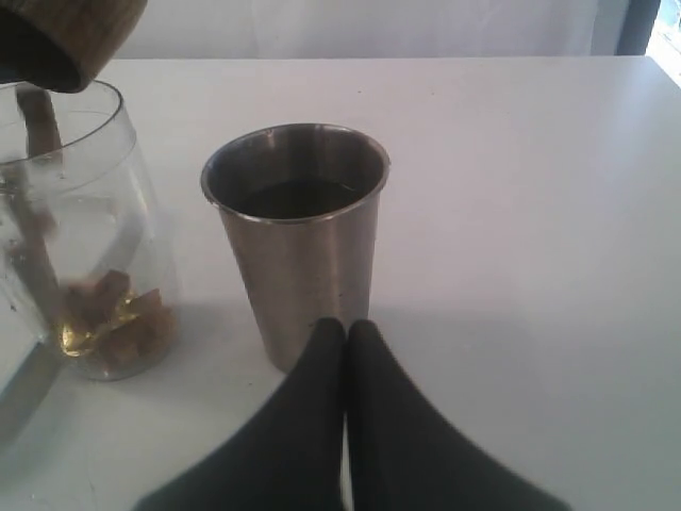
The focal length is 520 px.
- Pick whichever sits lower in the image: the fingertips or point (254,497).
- In the image, point (254,497) appears lower than the fingertips.
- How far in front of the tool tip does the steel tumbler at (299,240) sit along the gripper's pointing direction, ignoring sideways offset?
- The gripper's remaining advance to be level with the steel tumbler at (299,240) is 10.6 cm.
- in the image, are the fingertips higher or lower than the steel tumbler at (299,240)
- In the image, the fingertips appear lower than the steel tumbler at (299,240).
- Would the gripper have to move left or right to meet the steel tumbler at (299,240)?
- The steel tumbler at (299,240) lies to the gripper's left.
